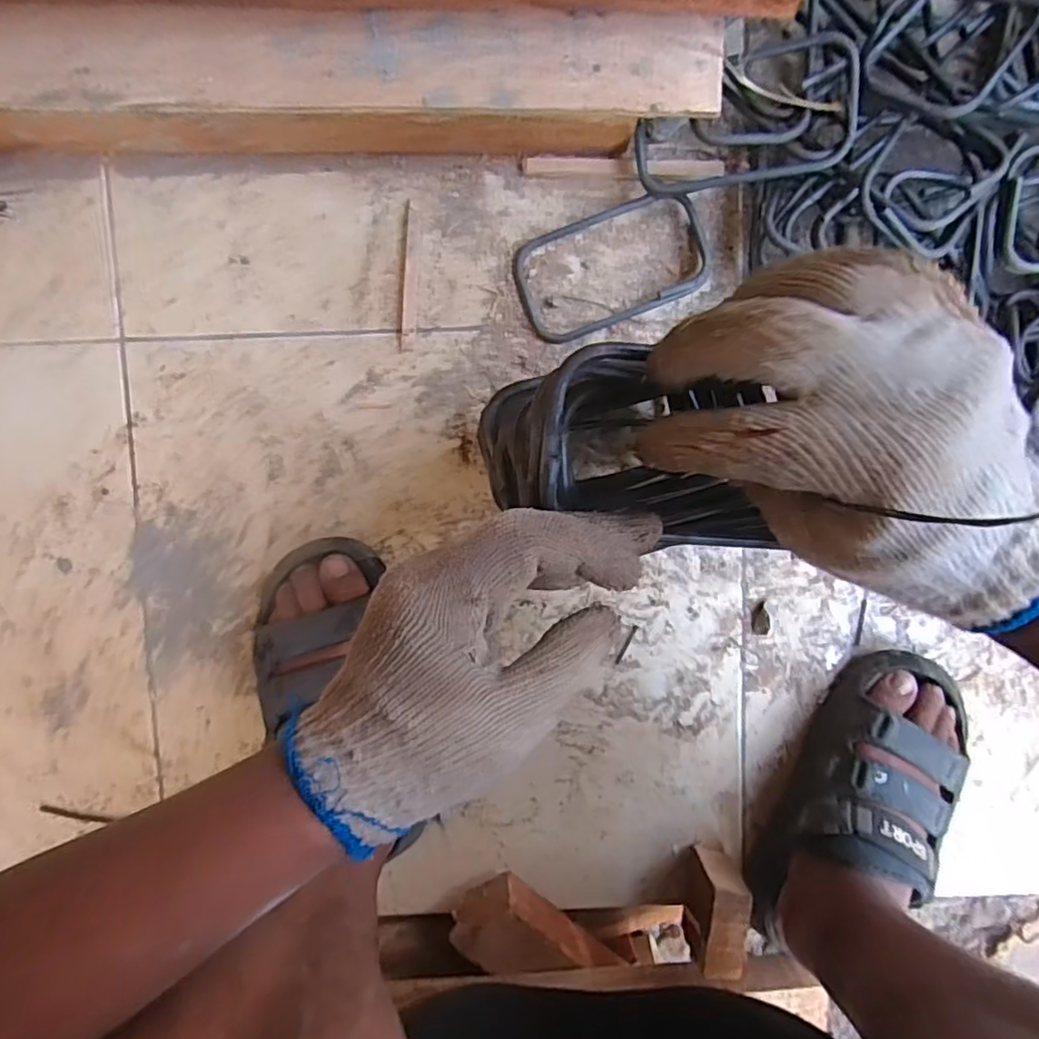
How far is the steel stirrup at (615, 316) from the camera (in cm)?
46.2
